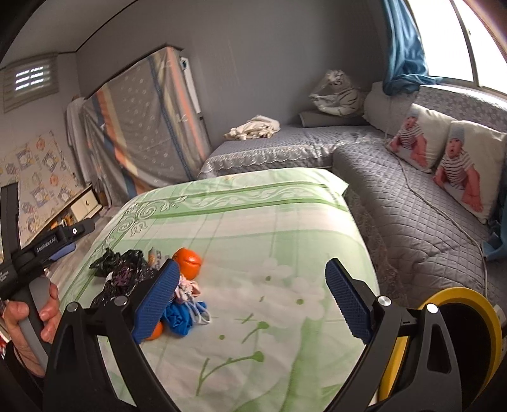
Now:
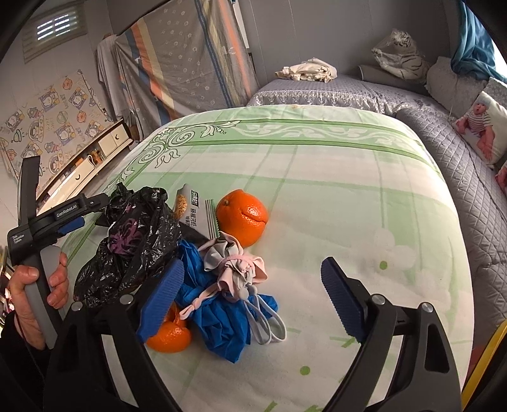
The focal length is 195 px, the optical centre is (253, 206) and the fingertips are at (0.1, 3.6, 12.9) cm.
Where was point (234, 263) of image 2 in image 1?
[179, 283]
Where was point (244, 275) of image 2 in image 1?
[184, 288]
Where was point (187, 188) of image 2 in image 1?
[154, 249]
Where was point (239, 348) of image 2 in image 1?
[185, 326]
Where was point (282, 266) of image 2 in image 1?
[210, 286]
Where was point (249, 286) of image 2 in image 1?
[188, 294]
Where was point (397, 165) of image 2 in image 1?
[292, 212]
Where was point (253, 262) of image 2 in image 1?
[191, 284]
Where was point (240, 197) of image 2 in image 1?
[183, 251]
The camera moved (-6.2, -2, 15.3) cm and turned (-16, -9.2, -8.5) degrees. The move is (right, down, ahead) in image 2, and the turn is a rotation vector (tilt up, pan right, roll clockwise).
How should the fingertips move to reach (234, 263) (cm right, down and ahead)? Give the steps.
Match in image 1: (179, 283)
Lens distortion: too large to triangulate
Depth by eye ≈ 14.4 cm
Right of the camera ≈ -1.4 cm
Down from the camera ≈ 4.4 cm
From the fingertips = (right, down, depth) − fingertips = (-1.4, 4.4, 14.4) − (0.1, 3.6, 12.9) = (-1.5, 0.8, 1.5) cm
If I closed now, would that point be between the fingertips? maybe
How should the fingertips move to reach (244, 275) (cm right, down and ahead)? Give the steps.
Match in image 1: (184, 288)
Lens distortion: too large to triangulate
Depth by eye ≈ 14.0 cm
Right of the camera ≈ -0.7 cm
Down from the camera ≈ 5.2 cm
From the fingertips = (right, down, depth) − fingertips = (-0.7, 5.2, 14.0) − (0.1, 3.6, 12.9) = (-0.8, 1.6, 1.1) cm
If I closed now, would that point be between the fingertips? no
